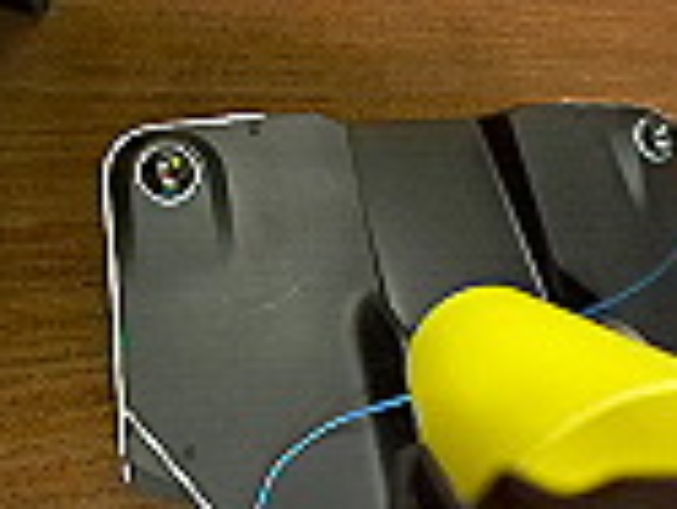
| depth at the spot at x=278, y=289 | 16.8 inches |
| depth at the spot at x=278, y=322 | 16.4 inches |
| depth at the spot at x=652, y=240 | 21.3 inches |
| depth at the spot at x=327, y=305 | 16.9 inches |
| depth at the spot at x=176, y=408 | 15.2 inches |
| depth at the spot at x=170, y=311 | 15.9 inches |
